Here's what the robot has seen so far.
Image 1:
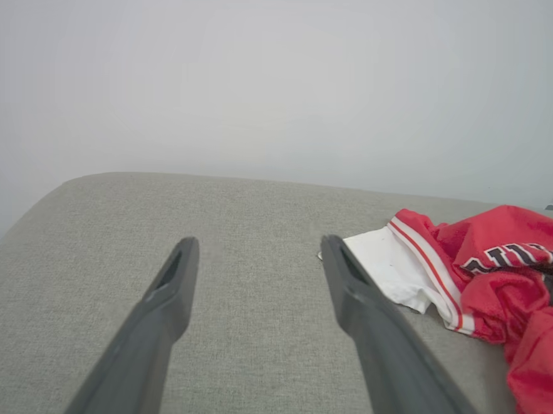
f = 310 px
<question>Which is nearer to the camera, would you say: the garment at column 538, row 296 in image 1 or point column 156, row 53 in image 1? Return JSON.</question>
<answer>{"answer": "garment at column 538, row 296 in image 1"}</answer>
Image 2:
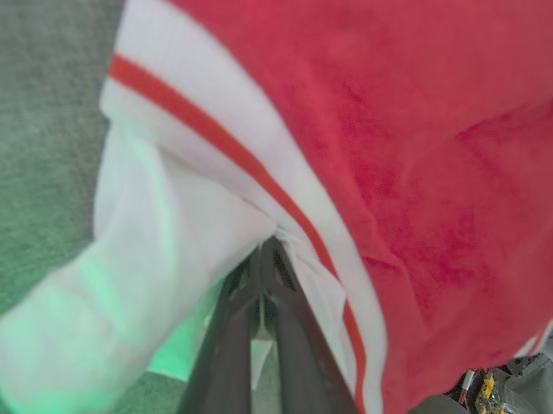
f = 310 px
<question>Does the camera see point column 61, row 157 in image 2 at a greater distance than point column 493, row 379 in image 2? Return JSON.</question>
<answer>{"answer": false}</answer>
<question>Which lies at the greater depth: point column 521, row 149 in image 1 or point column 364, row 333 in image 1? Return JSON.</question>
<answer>{"answer": "point column 521, row 149 in image 1"}</answer>
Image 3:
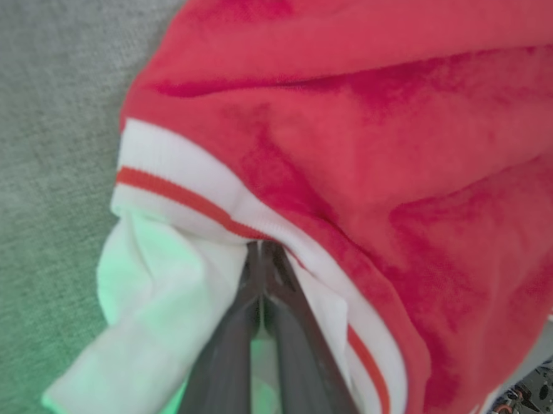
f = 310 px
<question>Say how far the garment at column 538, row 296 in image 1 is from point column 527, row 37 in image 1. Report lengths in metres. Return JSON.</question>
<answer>{"answer_m": 0.511}</answer>
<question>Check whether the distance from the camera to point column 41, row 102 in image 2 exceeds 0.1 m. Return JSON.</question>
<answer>{"answer": false}</answer>
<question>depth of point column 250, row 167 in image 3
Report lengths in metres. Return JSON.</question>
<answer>{"answer_m": 0.095}</answer>
